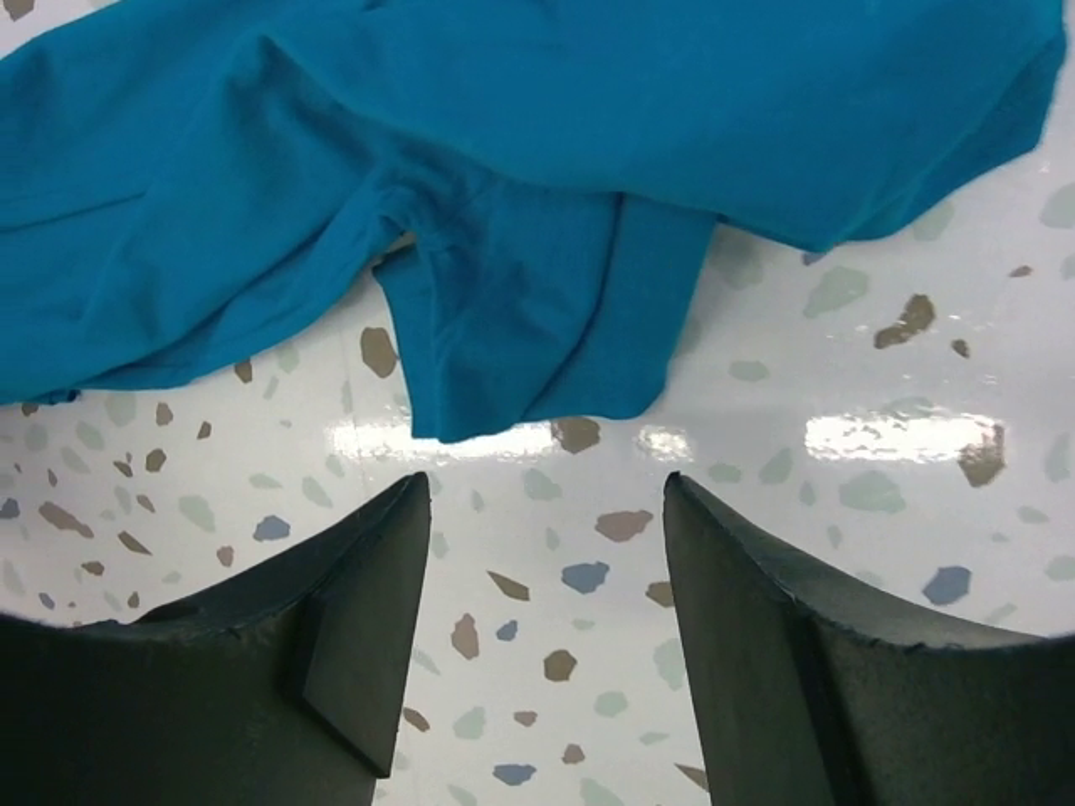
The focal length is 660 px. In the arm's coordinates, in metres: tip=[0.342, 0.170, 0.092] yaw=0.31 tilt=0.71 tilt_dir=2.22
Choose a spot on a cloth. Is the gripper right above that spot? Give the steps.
Cloth: pixel (210, 158)
Going straight down, the gripper lands at: (609, 420)
Offset right in the picture ≈ -0.121 m
Offset up in the picture ≈ 0.083 m
Picture right, in the arm's axes = (cos(yaw), sin(yaw)) = (cos(0.31), sin(0.31)) = (0.952, 0.305)
Picture up, in the arm's axes = (-sin(yaw), cos(yaw)) = (-0.305, 0.952)
Move = offset right · picture right + offset up · picture up = -0.121 · (0.952, 0.305) + 0.083 · (-0.305, 0.952) = (-0.141, 0.042) m
Target = tip + move = (0.342, 0.170) + (-0.141, 0.042) = (0.201, 0.212) m
Distance to move = √((-0.141)² + 0.042²) = 0.147 m
Lined up (within 0.02 m)? 0.147 ≥ 0.02, so no
